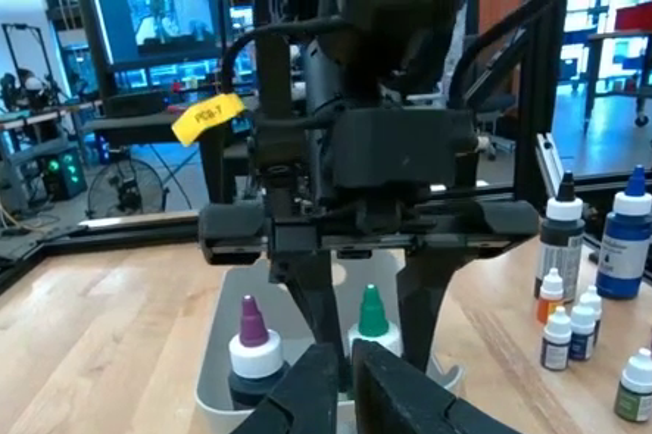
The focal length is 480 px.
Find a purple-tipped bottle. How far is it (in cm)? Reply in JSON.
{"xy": [256, 359], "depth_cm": 24.4}
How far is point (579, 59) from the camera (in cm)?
381.4
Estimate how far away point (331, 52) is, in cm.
22.5
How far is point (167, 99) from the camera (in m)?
1.208
